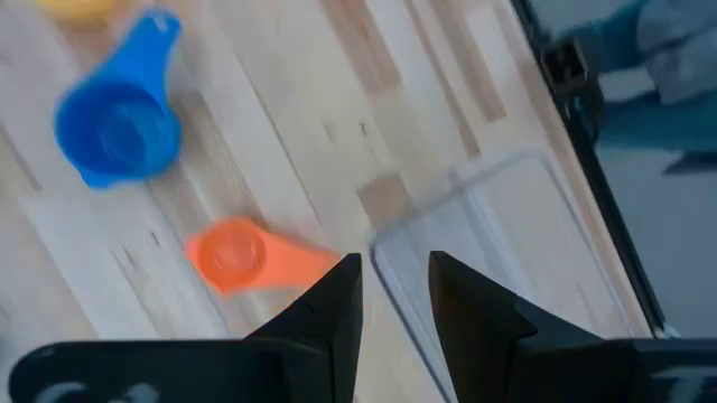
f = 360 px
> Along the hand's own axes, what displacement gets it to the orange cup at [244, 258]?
left 11.4 cm / down 9.8 cm / forward 18.8 cm
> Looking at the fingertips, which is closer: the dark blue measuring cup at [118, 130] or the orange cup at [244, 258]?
the orange cup
